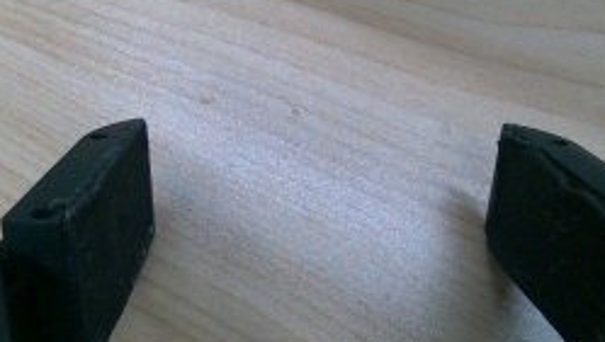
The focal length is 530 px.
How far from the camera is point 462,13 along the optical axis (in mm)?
132

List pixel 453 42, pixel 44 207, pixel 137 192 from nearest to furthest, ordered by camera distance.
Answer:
pixel 44 207 → pixel 137 192 → pixel 453 42

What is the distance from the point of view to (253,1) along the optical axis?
13.1cm

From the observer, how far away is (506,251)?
3.86 inches

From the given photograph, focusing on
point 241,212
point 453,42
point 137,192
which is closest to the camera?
point 137,192

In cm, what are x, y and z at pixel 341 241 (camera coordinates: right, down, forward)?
(0.8, 1.4, 10.6)

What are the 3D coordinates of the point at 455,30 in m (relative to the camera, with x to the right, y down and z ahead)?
(0.038, -0.035, 0.130)

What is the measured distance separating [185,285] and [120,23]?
0.068 m

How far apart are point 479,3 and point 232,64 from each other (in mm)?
65

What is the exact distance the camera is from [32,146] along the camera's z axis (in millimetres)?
111

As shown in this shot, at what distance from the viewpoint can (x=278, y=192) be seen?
0.358ft

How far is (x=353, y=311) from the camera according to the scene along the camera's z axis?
10.0 centimetres

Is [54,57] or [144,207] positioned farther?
[54,57]

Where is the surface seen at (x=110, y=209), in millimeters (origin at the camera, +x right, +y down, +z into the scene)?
(-28, 6, 76)

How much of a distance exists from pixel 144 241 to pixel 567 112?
0.096 metres

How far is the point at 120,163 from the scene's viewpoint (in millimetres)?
80

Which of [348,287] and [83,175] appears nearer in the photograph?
[83,175]

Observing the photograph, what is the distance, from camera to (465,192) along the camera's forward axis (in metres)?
0.111

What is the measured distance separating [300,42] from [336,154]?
0.102 ft

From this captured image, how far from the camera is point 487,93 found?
0.122 metres

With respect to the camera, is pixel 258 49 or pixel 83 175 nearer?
pixel 83 175

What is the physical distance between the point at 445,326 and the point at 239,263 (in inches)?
1.57

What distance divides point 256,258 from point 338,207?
2.0cm
